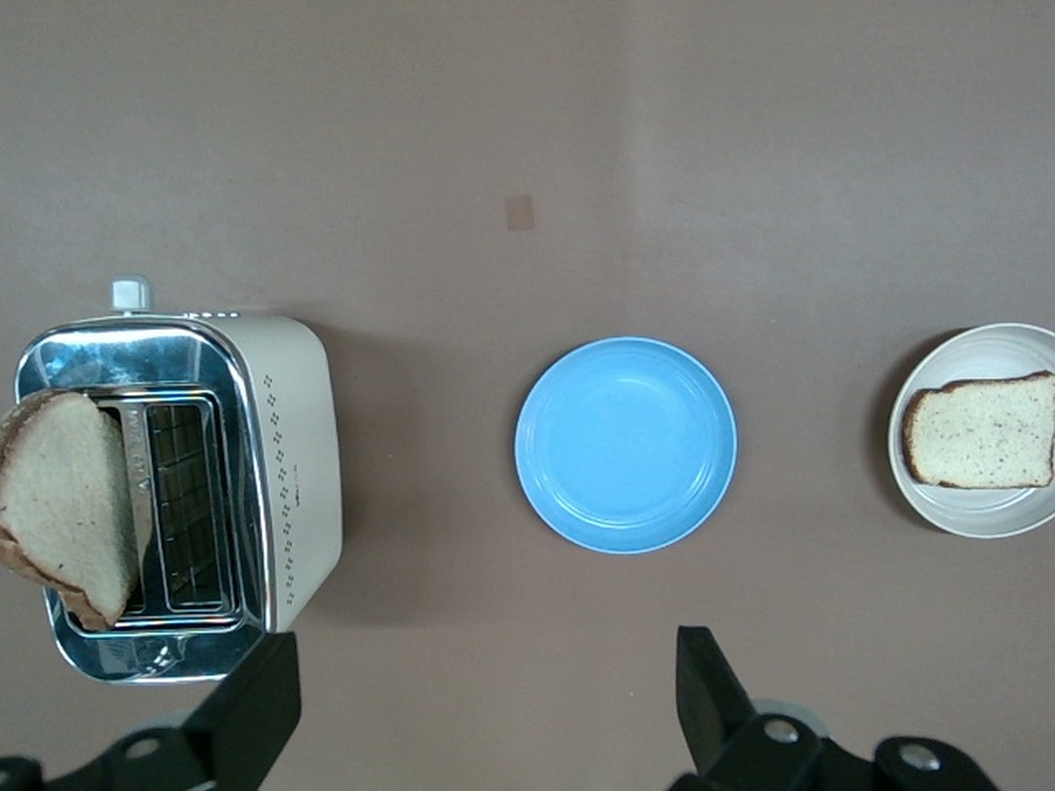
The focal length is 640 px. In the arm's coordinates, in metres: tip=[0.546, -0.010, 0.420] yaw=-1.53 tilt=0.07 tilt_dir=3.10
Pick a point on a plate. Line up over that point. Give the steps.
Plate: at (623, 429)
Spot straight below the gripper: (524, 398)
Offset right in the image ≈ 0.091 m
Offset up in the image ≈ -0.029 m
Image right, in the arm's axes = (cos(yaw), sin(yaw)) = (cos(-1.53), sin(-1.53)) = (0.041, -0.999)
Image up, in the arm's axes = (-sin(yaw), cos(yaw)) = (0.999, 0.041)
Move = offset right · image right + offset up · image up = 0.091 · (0.041, -0.999) + (-0.029) · (0.999, 0.041) = (-0.025, -0.092) m
Target = tip + move = (0.546, -0.010) + (-0.025, -0.092) = (0.521, -0.102) m
Distance to move = √((-0.025)² + (-0.092)²) = 0.095 m
Lined up before moving (within 0.02 m)? 0.095 ≥ 0.02, so no
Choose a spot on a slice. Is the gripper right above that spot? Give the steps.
Slice: at (68, 534)
Spot straight below the gripper: (524, 398)
Offset right in the image ≈ -0.270 m
Offset up in the image ≈ -0.045 m
Image right, in the arm's axes = (cos(yaw), sin(yaw)) = (cos(-1.53), sin(-1.53)) = (0.041, -0.999)
Image up, in the arm's axes = (-sin(yaw), cos(yaw)) = (0.999, 0.041)
Move = offset right · image right + offset up · image up = -0.270 · (0.041, -0.999) + (-0.045) · (0.999, 0.041) = (-0.056, 0.268) m
Target = tip + move = (0.546, -0.010) + (-0.056, 0.268) = (0.490, 0.258) m
Distance to move = √((-0.056)² + 0.268²) = 0.274 m
Lined up (within 0.02 m)? 0.274 ≥ 0.02, so no
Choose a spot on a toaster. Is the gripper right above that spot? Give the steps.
Toaster: at (218, 396)
Spot straight below the gripper: (524, 398)
Offset right in the image ≈ -0.190 m
Offset up in the image ≈ 0.032 m
Image right, in the arm's axes = (cos(yaw), sin(yaw)) = (cos(-1.53), sin(-1.53)) = (0.041, -0.999)
Image up, in the arm's axes = (-sin(yaw), cos(yaw)) = (0.999, 0.041)
Move = offset right · image right + offset up · image up = -0.190 · (0.041, -0.999) + 0.032 · (0.999, 0.041) = (0.024, 0.191) m
Target = tip + move = (0.546, -0.010) + (0.024, 0.191) = (0.570, 0.181) m
Distance to move = √(0.024² + 0.191²) = 0.193 m
Lined up (within 0.02 m)? 0.193 ≥ 0.02, so no
